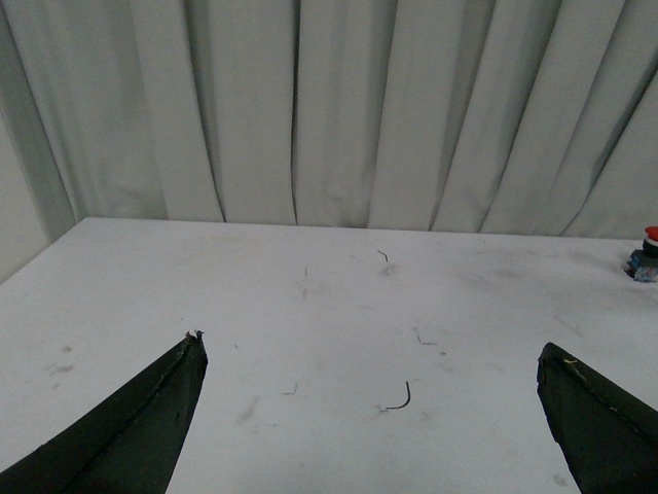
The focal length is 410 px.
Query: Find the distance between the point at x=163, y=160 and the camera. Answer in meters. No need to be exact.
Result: 0.62 meters.
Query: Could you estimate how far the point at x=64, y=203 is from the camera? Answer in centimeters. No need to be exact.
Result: 66 centimeters.
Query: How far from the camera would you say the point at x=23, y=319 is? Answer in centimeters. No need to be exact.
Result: 49 centimeters.
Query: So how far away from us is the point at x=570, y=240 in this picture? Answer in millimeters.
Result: 704 millimeters.
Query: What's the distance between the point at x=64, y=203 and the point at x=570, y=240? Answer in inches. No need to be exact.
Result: 33 inches.
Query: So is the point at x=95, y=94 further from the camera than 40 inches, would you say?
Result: No.
